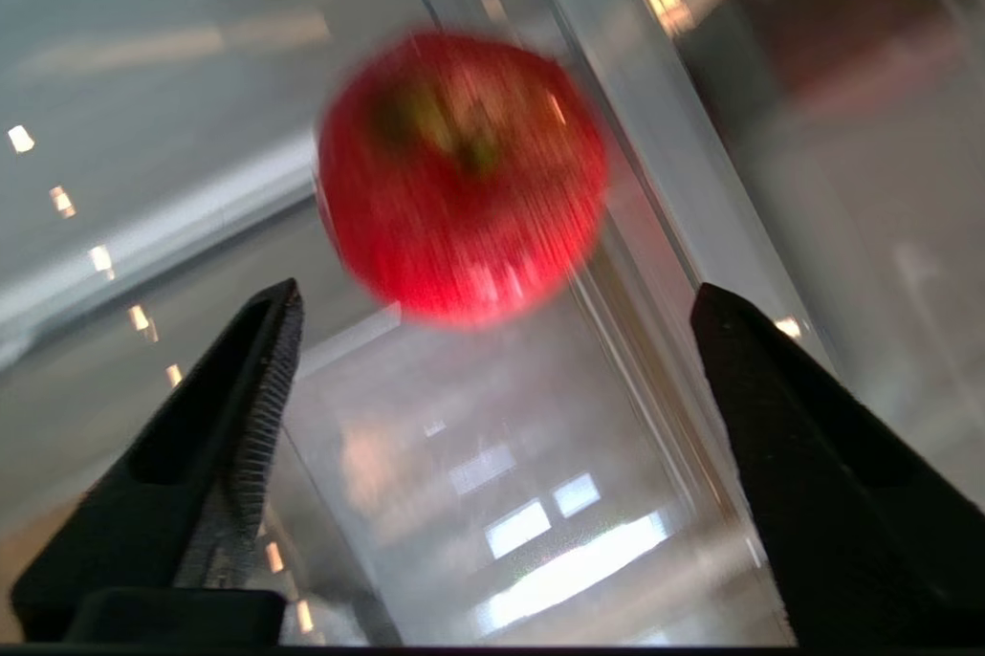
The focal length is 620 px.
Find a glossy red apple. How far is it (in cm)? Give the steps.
Location: (461, 147)
Endpoints: (319, 164), (602, 195)
Span in the image = √((602 - 319)² + (195 - 164)²) = 285 px
True span ≈ 6.9 cm
Depth = focal length × true span / span in the image = 620 × 6.9 / 285 = 15.0 cm
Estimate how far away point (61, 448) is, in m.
0.262
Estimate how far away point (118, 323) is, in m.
0.261
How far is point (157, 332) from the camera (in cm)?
26.2
